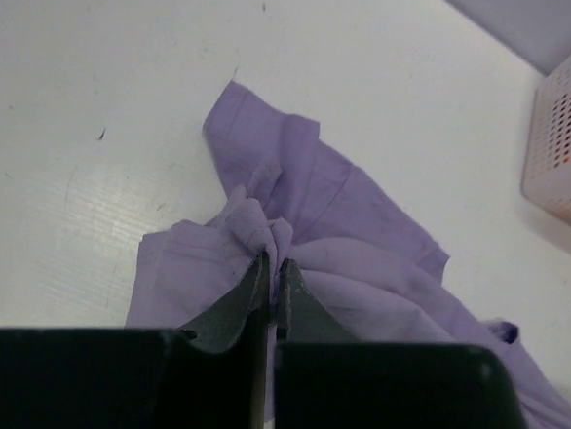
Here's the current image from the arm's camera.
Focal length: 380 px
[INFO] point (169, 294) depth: 29.5 cm.
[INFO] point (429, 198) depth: 45.4 cm.
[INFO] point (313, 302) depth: 9.7 cm.
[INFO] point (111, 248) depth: 32.3 cm.
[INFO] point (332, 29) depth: 45.0 cm.
